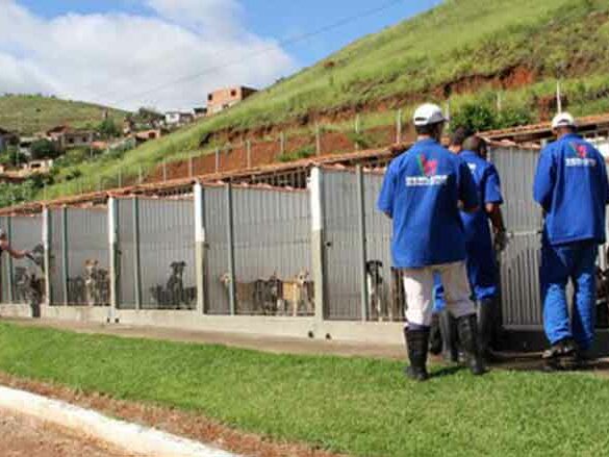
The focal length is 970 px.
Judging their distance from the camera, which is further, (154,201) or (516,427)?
(154,201)

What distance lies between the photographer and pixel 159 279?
1435cm

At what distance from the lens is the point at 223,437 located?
612 centimetres

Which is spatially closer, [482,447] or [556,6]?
[482,447]

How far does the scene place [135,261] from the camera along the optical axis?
14548 millimetres

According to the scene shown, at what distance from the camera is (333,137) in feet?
140

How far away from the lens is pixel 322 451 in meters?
5.49

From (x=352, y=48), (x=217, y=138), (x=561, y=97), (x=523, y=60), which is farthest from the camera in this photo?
(x=352, y=48)

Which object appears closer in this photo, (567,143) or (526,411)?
(526,411)

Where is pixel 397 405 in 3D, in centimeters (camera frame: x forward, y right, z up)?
(608, 58, -110)

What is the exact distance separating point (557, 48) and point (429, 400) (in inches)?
1647

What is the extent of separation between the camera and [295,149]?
1729 inches

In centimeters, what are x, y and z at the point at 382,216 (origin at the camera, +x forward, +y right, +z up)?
(1057, 85, 14)

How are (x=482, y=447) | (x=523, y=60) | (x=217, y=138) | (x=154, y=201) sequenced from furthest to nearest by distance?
(x=217, y=138) → (x=523, y=60) → (x=154, y=201) → (x=482, y=447)

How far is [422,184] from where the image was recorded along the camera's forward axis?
6.53 metres

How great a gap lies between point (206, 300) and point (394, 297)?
11.5 ft

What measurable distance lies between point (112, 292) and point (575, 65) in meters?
32.9

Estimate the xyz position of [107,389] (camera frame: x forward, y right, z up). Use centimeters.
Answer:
(809, -165, -135)

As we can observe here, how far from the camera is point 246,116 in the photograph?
5817 centimetres

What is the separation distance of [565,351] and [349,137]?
33413 mm

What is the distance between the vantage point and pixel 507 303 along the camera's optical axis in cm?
882

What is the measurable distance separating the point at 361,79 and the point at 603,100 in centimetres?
2283

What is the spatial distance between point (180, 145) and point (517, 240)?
5112 cm
